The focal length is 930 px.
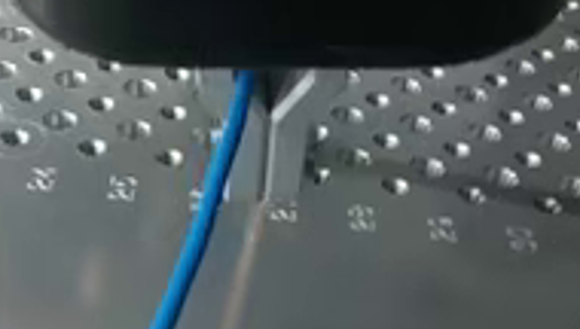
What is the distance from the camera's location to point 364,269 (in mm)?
219

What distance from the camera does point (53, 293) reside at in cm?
19.3

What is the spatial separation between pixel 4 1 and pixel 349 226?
135 mm

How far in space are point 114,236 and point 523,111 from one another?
13.8 centimetres

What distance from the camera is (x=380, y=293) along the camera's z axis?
0.700 ft

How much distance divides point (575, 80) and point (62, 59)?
6.41 inches

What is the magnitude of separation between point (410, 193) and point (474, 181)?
2.1 centimetres

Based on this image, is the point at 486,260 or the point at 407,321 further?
the point at 486,260

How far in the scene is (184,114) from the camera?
0.255m

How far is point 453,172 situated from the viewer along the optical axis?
0.256 m

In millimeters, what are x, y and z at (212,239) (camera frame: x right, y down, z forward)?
(-18, 18, 216)

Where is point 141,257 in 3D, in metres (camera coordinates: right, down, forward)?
(-0.033, 0.021, 0.207)

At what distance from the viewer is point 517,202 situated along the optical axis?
251 millimetres

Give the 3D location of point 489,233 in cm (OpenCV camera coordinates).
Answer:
(4.9, 1.7, 23.9)

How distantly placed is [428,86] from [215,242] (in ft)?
0.337

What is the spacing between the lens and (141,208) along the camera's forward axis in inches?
8.66

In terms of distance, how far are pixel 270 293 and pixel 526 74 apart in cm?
14.0

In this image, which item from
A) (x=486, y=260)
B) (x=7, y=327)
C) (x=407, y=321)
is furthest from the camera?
(x=486, y=260)

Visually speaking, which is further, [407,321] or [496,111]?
[496,111]

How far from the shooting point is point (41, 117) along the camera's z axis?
24.0 cm

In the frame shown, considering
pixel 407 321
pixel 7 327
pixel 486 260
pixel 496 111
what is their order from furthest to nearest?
pixel 496 111 → pixel 486 260 → pixel 407 321 → pixel 7 327

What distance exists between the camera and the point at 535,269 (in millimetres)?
231
